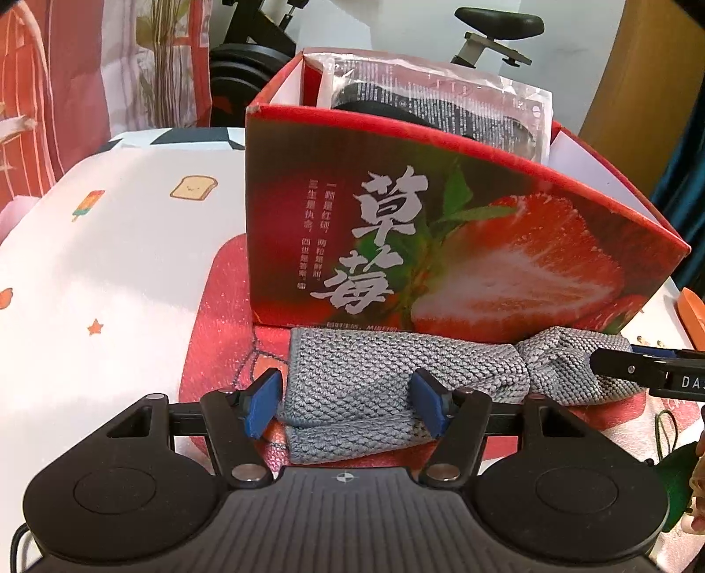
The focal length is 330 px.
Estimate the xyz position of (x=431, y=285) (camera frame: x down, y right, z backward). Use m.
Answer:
(-0.006, 0.045, -0.170)

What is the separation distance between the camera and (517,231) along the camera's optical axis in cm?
14.2

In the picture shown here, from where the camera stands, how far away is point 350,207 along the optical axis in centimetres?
13.5

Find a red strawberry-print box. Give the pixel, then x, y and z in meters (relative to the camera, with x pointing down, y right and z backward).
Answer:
(440, 246), at (-0.024, 0.044, -0.150)

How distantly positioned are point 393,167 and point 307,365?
0.315 feet

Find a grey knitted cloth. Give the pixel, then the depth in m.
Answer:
(396, 378), 0.153 m

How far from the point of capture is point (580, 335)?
0.194m

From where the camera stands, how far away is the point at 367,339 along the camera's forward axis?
168 millimetres

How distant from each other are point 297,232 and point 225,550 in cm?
12.6

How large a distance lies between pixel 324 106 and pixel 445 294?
195 millimetres

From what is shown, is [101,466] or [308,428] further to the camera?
[308,428]

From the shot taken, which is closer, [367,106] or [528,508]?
[528,508]

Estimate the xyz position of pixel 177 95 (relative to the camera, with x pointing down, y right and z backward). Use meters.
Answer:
(-0.397, -0.332, -0.500)

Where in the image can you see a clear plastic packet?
(440,102)

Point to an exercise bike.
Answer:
(493, 26)

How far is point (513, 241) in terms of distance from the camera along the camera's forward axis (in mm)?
147

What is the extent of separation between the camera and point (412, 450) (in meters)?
0.152

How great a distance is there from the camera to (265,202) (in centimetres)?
13.2

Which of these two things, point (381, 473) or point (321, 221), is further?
point (321, 221)

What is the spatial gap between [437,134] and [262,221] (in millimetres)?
81

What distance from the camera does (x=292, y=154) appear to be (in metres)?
0.116
